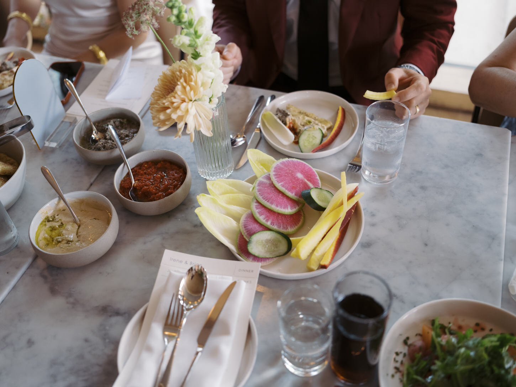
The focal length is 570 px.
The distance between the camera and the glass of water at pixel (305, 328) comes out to 689 millimeters.
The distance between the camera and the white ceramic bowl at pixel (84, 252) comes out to 794 millimeters.
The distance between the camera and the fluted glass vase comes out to 896 millimeters.
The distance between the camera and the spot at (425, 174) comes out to 920 millimeters.
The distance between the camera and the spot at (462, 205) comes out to 867 millimeters.
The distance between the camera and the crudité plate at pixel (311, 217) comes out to 859 millimeters.
